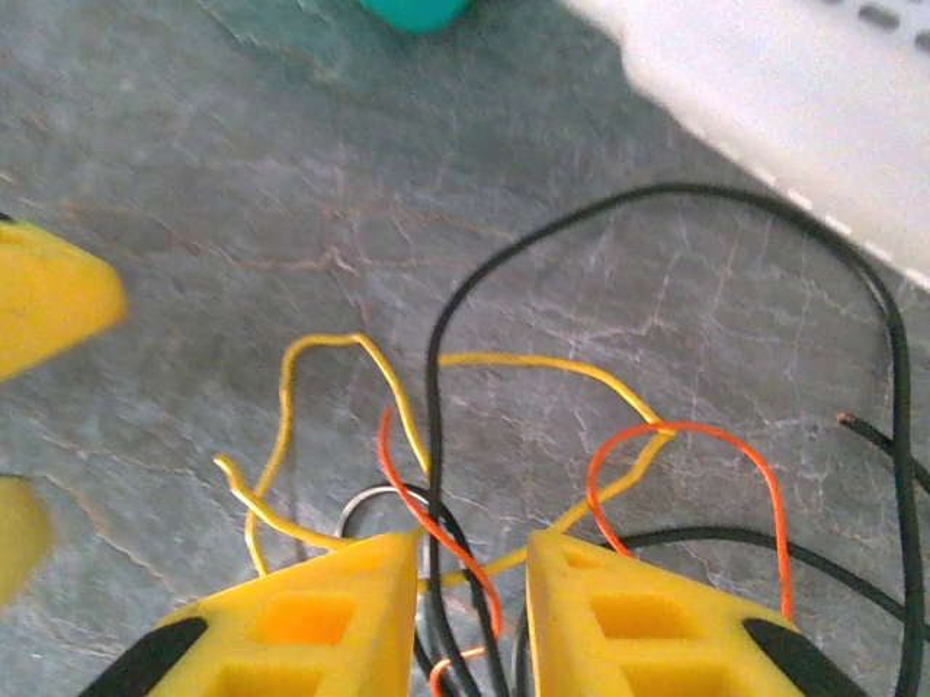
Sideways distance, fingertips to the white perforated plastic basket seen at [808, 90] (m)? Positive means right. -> 0.034
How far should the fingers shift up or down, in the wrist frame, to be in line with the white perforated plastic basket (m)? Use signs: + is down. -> -0.071
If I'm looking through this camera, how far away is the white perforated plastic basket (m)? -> 0.057
